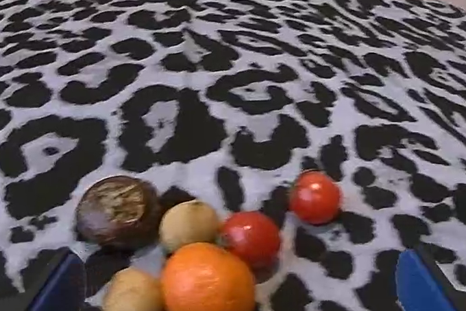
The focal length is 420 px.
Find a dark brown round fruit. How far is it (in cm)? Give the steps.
Location: (118, 212)
Edges: (111, 249), (126, 175)
Size in pixels = sqrt((126 - 111)^2 + (249 - 175)^2) = 76 px
Real size: about 3.6 cm
Distance = focal length * real size / size in pixels = 420 * 3.6 / 76 = 19.9 cm
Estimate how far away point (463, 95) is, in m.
0.335
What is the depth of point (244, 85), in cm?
29.8
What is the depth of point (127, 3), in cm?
39.3
